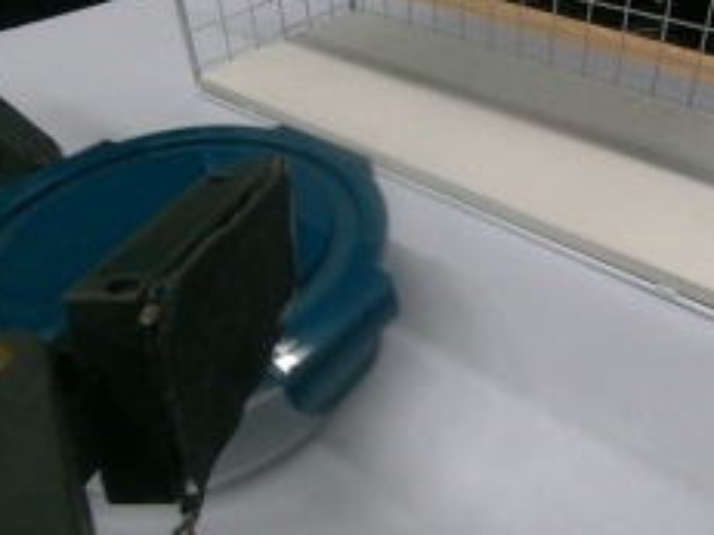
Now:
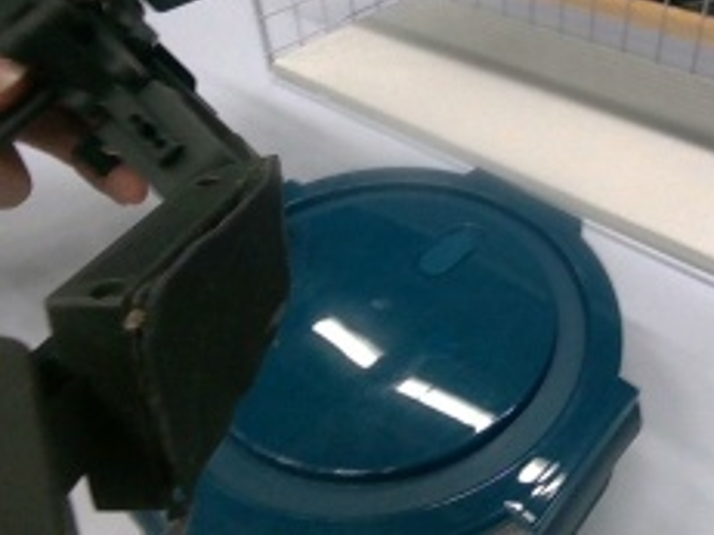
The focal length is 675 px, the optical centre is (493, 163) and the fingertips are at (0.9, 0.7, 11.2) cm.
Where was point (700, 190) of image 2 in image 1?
[618, 193]
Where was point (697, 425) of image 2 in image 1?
[599, 411]
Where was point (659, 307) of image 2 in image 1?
[571, 303]
